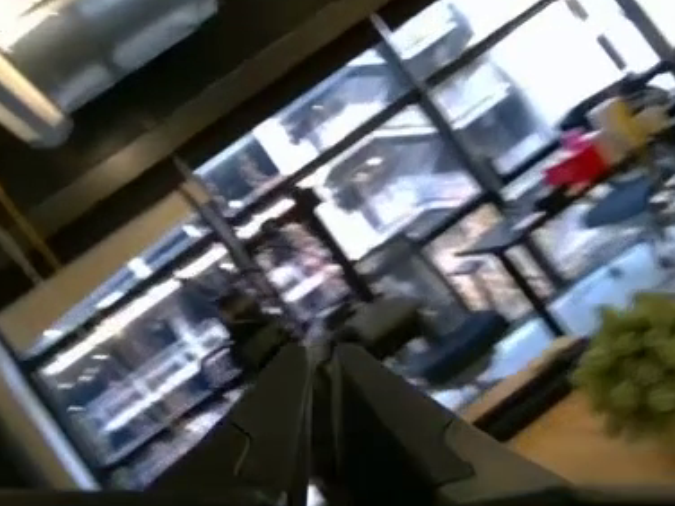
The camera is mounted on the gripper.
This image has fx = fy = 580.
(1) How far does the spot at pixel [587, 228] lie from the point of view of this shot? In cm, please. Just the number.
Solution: 343.6
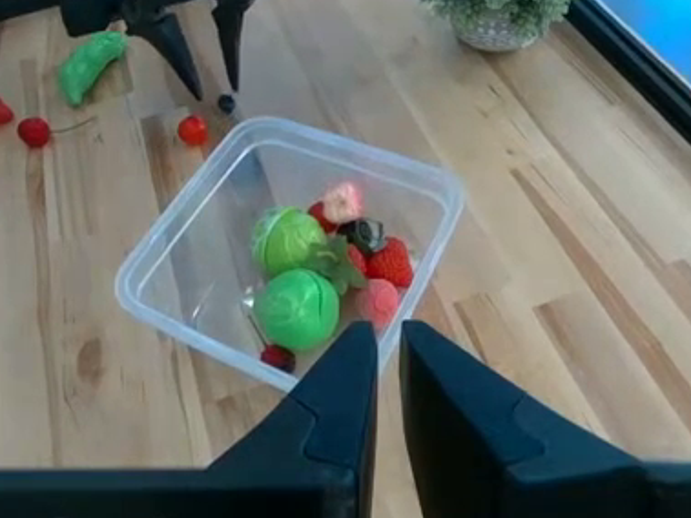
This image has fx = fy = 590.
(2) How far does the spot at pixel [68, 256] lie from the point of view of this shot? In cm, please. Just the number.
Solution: 45.1
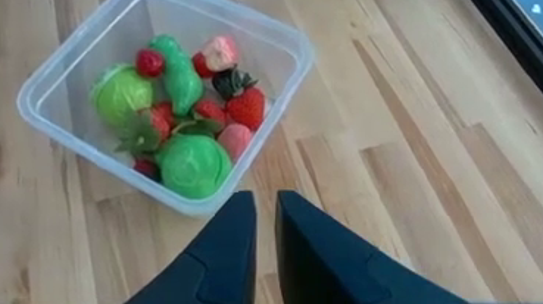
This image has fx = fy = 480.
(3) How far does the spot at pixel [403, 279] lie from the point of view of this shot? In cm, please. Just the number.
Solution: 6.9
